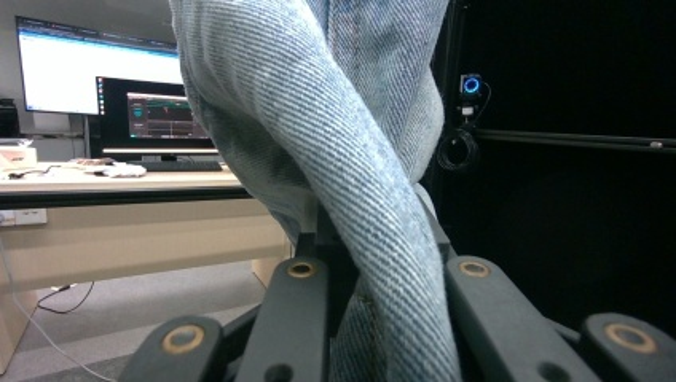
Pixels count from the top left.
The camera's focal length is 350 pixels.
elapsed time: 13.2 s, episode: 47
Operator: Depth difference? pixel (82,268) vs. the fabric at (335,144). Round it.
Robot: The gap is 4 ft.
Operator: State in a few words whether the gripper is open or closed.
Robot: Closed on something
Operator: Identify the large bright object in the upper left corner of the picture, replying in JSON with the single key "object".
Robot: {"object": "monitor"}
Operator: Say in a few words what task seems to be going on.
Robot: Picking up or holding denim
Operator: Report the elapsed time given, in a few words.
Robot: 13.2 s
